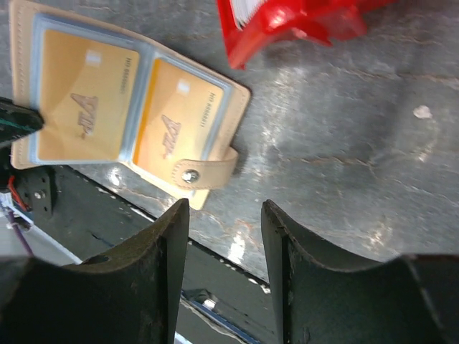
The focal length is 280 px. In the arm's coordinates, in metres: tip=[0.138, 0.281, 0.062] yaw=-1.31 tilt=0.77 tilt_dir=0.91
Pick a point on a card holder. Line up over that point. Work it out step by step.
Card holder: at (179, 118)
Spot straight below the gripper: (263, 179)
Error right in the image: about -0.059 m
Error up in the image: about 0.039 m
Image right, in the arm's axes = (cos(yaw), sin(yaw)) = (cos(-1.31), sin(-1.31)) = (0.258, -0.966)
Image up, in the arm's axes = (-sin(yaw), cos(yaw)) = (0.966, 0.258)
Move = error right * image right + error up * image up = -0.059 * (0.258, -0.966) + 0.039 * (0.966, 0.258) = (0.022, 0.067) m
New position = tip + move = (0.138, 0.281) + (0.022, 0.067) = (0.160, 0.348) m
Distance to move = sqrt(0.022^2 + 0.067^2) = 0.071 m
Lined up already (within 0.02 m)? 0.071 >= 0.02, so no
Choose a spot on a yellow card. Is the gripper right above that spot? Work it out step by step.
Yellow card: at (88, 75)
Spot straight below the gripper: (263, 179)
Error right in the image: about -0.098 m
Error up in the image: about 0.068 m
Image right, in the arm's axes = (cos(yaw), sin(yaw)) = (cos(-1.31), sin(-1.31)) = (0.258, -0.966)
Image up, in the arm's axes = (-sin(yaw), cos(yaw)) = (0.966, 0.258)
Move = error right * image right + error up * image up = -0.098 * (0.258, -0.966) + 0.068 * (0.966, 0.258) = (0.040, 0.112) m
New position = tip + move = (0.138, 0.281) + (0.040, 0.112) = (0.178, 0.393) m
Distance to move = sqrt(0.040^2 + 0.112^2) = 0.119 m
Lined up (within 0.02 m)? 0.119 >= 0.02, so no
